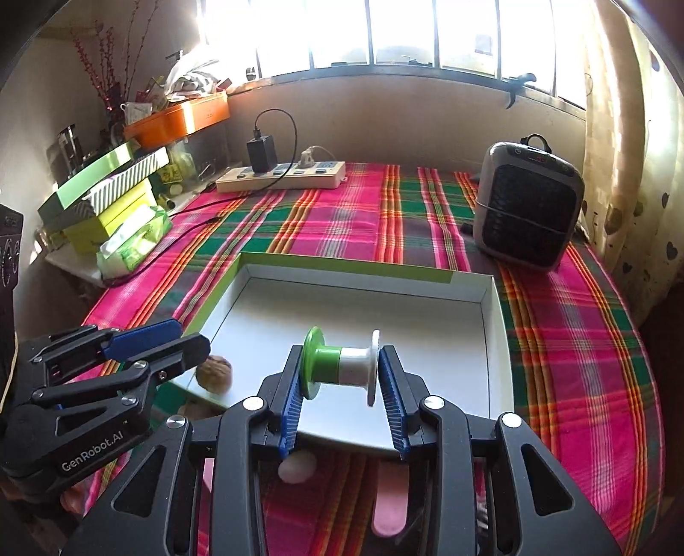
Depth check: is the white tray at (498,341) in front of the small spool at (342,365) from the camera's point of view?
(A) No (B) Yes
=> A
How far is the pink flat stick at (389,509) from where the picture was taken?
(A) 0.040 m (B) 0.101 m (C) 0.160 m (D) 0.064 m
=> B
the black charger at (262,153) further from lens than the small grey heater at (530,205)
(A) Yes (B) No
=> A
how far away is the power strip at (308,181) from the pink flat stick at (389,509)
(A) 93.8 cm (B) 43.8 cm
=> B
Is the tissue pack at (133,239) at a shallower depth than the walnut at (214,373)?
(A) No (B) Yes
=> A
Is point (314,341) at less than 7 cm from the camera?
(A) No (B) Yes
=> A
